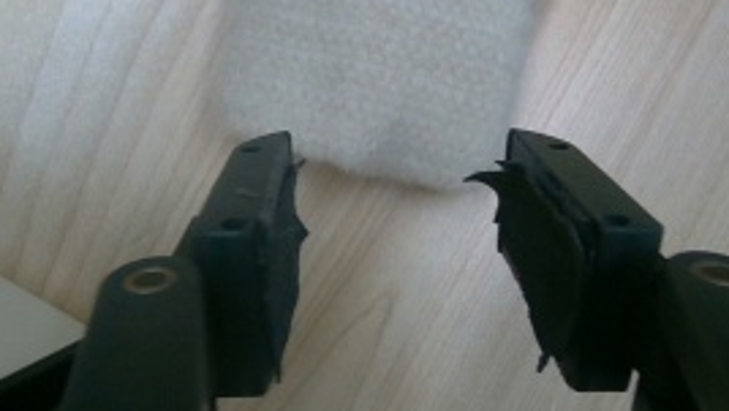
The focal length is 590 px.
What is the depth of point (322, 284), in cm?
15.8
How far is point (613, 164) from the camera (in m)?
0.170
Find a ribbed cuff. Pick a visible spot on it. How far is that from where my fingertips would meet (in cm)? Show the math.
Where the fingertips would meet: pixel (388, 165), depth ≈ 10.8 cm
Ribbed cuff: pixel (376, 47), depth ≈ 15.7 cm
Forward = object depth - fingertip depth = 15.7 - 10.8 = 4.9 cm
Right of the fingertips ≈ -0.1 cm
Down from the fingertips ≈ -3.3 cm
Straight-line distance = sqrt(forward^2 + right^2 + down^2) = sqrt(4.9^2 + (-0.1)^2 + (-3.3)^2) = 5.9 cm
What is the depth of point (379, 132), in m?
0.156
